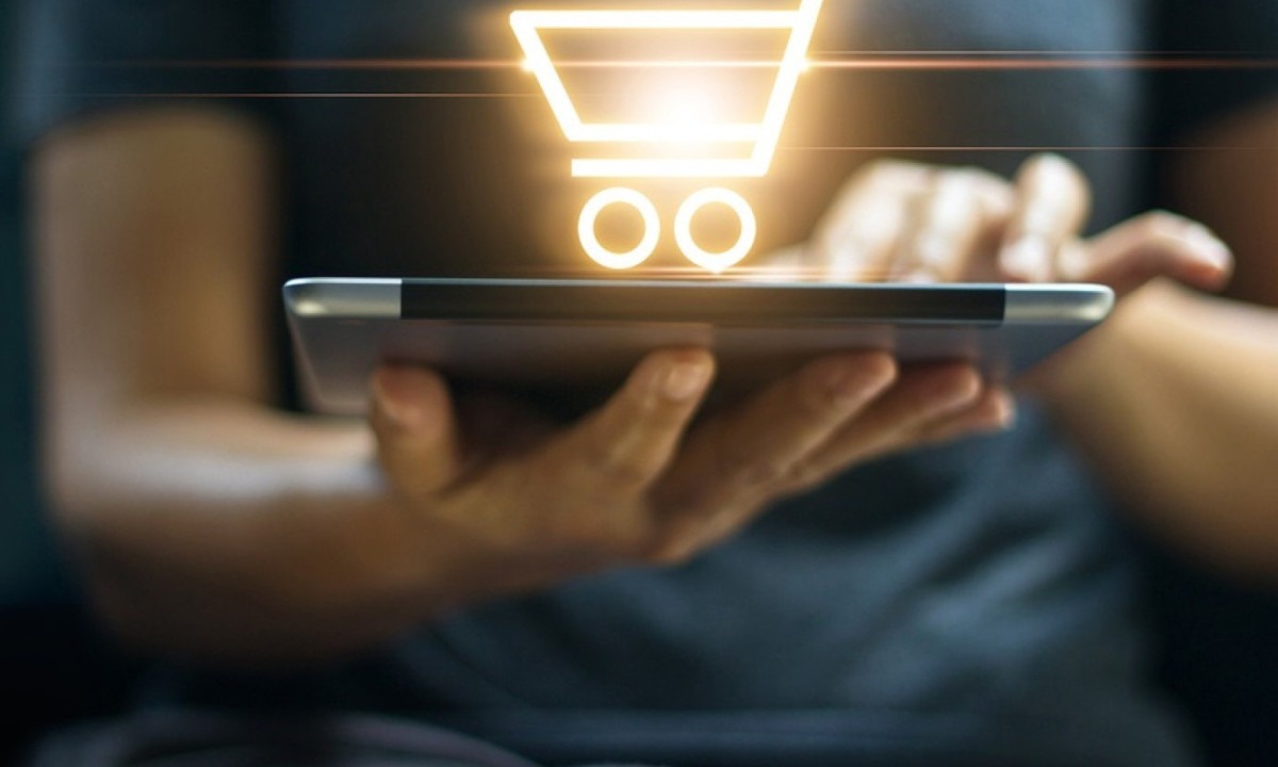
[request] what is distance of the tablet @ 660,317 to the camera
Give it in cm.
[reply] Its depth is about 34.1 centimetres.
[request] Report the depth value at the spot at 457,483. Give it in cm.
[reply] 43.6 centimetres or so.
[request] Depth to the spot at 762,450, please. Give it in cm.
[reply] Roughly 41.5 centimetres.
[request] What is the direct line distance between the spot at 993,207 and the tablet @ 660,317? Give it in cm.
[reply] I'd say 16.8 centimetres.
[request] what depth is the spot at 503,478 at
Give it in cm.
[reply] The camera is 43.2 centimetres from the spot at 503,478.
